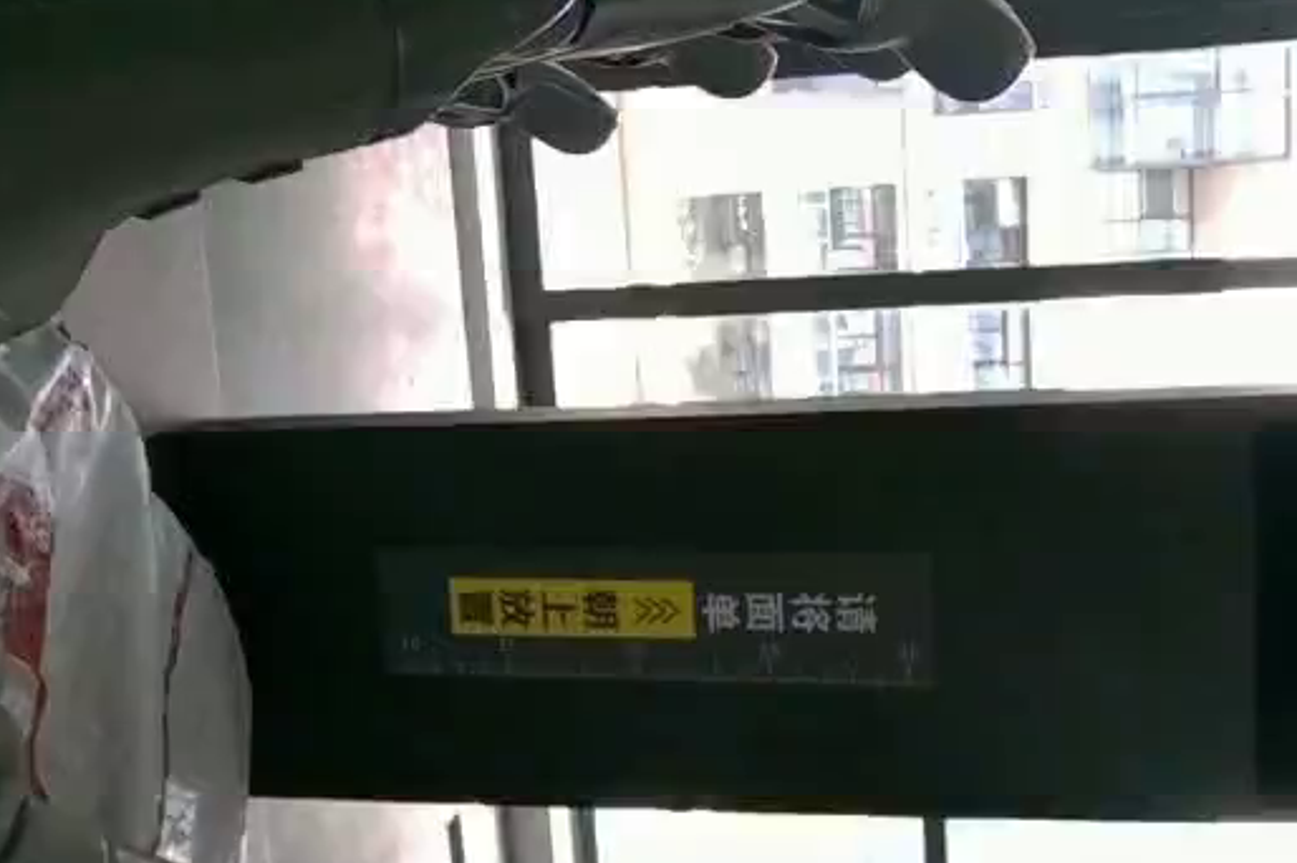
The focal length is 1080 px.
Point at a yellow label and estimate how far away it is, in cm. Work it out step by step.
Position in the image: (624, 609)
Opposite edges: (449, 607), (692, 611)
Span in pixels = sqrt((692 - 449)^2 + (611 - 607)^2) = 243 px
Physical span: about 9.0 cm
Depth = focal length * physical span / span in pixels = 1080 * 9.0 / 243 = 40.0 cm
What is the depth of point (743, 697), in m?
0.379
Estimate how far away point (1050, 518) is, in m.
0.353
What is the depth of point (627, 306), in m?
2.415
